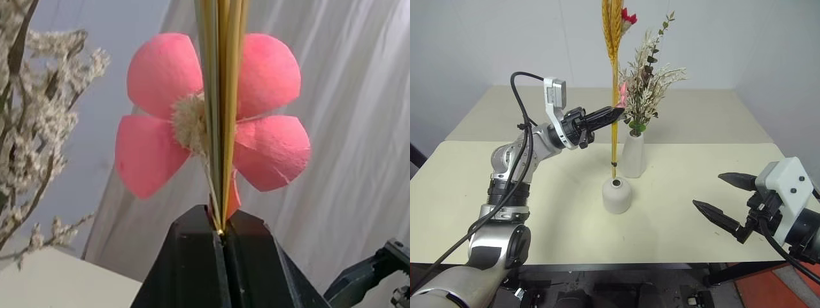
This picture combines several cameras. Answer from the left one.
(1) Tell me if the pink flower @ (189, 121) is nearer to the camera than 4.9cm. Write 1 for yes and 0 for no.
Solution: 0
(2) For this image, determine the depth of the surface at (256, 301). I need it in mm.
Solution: 66
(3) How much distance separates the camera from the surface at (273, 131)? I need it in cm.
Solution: 11.2
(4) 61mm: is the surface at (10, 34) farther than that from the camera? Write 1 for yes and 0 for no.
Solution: 1
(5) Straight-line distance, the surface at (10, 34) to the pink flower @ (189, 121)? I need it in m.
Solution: 0.069
